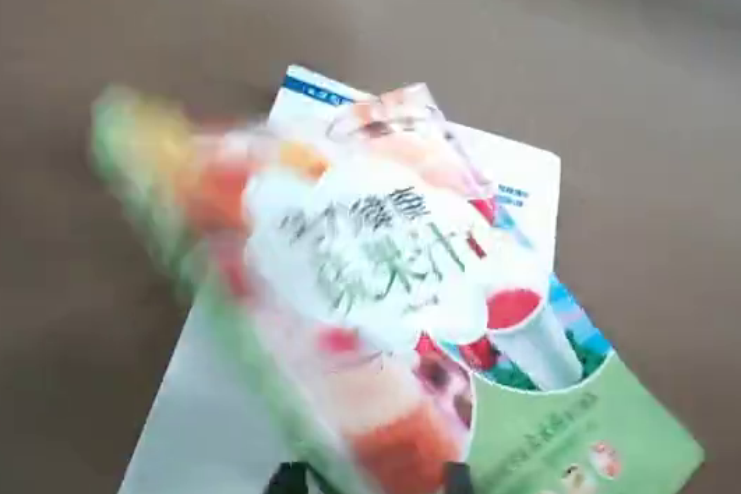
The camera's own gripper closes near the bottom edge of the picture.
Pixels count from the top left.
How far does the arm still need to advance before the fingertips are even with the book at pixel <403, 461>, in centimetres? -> About 5.5cm along the axis.
